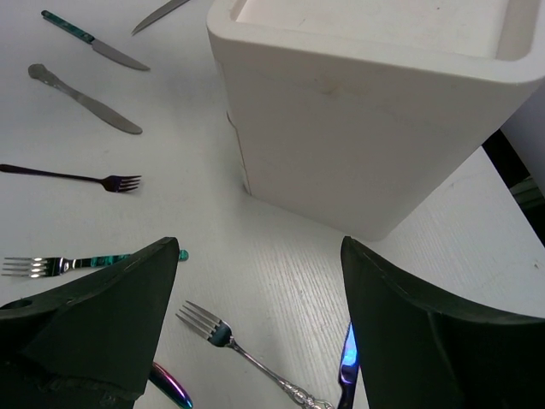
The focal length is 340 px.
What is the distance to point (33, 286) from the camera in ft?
1.31

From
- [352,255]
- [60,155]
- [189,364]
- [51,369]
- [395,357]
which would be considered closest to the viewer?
[51,369]

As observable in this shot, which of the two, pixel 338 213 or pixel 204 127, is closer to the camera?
pixel 338 213

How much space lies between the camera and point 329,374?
14.06 inches

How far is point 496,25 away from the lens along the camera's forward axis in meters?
0.21

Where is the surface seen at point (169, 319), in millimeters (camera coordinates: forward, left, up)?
(382, 118, -132)

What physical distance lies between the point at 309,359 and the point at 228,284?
0.12 metres

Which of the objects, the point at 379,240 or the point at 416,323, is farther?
the point at 379,240

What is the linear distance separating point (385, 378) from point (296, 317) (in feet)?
0.98

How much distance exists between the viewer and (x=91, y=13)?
56.7 centimetres

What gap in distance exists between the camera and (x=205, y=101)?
493 mm

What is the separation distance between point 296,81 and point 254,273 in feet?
0.83

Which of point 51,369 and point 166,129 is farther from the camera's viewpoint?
point 166,129

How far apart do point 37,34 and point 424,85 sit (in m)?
0.64

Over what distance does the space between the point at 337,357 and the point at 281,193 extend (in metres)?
0.19

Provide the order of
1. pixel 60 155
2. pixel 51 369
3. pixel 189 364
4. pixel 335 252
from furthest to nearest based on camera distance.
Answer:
pixel 60 155, pixel 335 252, pixel 189 364, pixel 51 369

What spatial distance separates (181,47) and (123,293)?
1.732ft

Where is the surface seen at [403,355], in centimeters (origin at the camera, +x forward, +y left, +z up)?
(8.1, -3.2, -3.7)

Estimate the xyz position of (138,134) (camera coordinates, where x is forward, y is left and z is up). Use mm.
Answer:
(475, 191, 99)

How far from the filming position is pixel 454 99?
0.18 metres

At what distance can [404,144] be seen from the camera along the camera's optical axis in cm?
23.1

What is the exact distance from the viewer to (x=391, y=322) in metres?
0.09

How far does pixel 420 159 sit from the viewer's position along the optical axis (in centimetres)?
24.3
